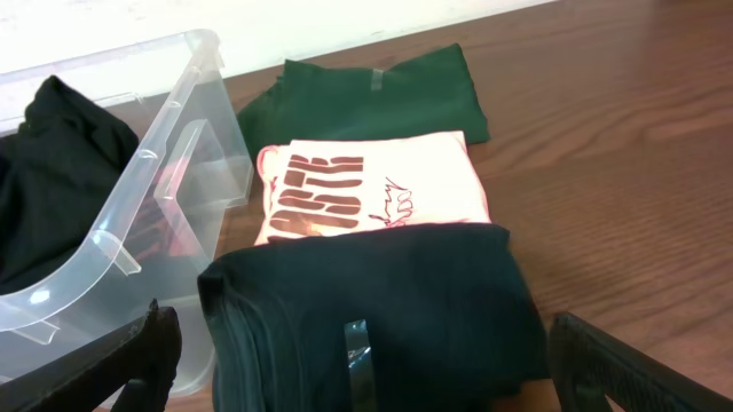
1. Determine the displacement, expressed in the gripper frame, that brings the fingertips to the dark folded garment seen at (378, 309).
right: 0.008 meters, down: 0.069 meters, forward: 0.094 meters
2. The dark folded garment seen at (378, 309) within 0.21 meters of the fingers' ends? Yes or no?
yes
